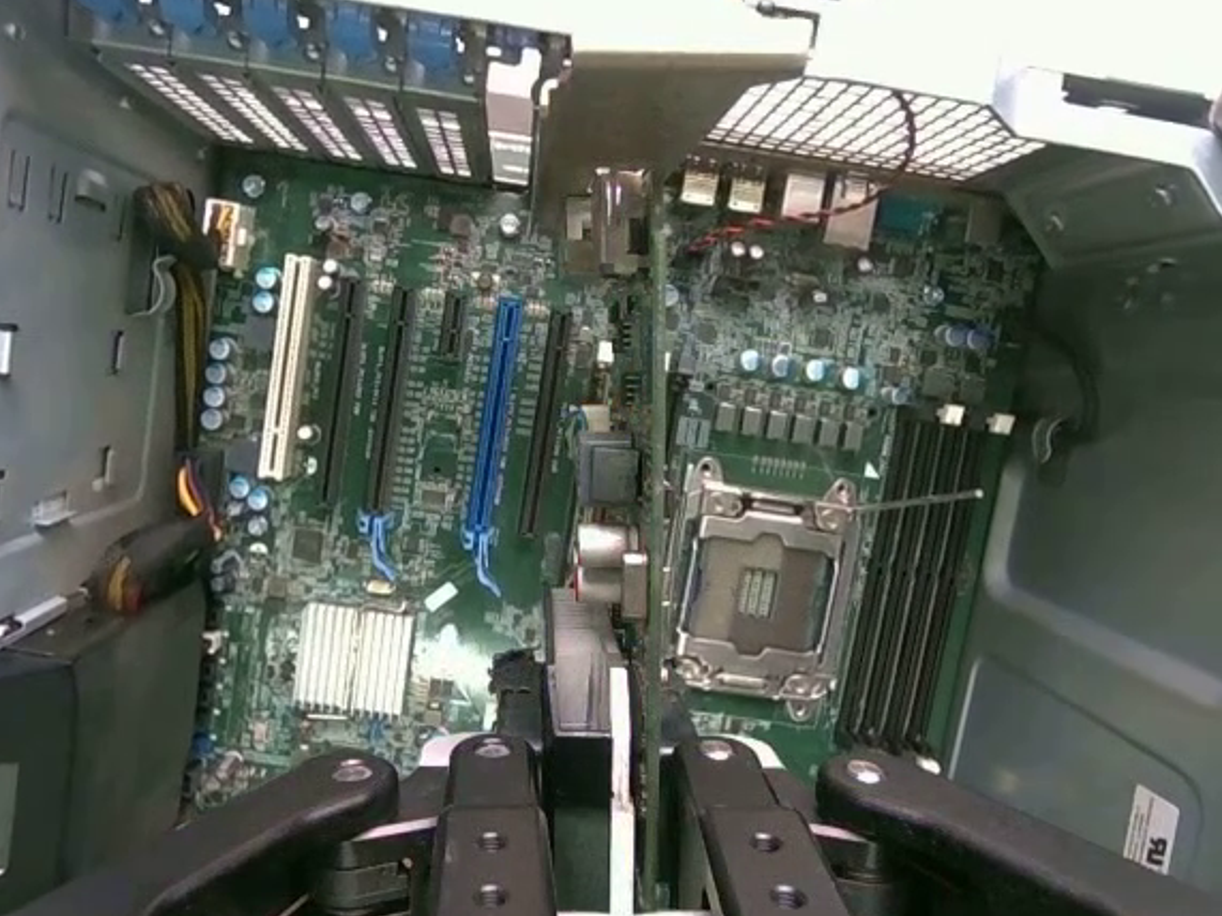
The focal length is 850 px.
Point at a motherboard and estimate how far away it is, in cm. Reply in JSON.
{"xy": [446, 424], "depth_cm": 33.4}
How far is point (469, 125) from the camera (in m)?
0.246
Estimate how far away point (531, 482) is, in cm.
33.1
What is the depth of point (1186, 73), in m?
0.198
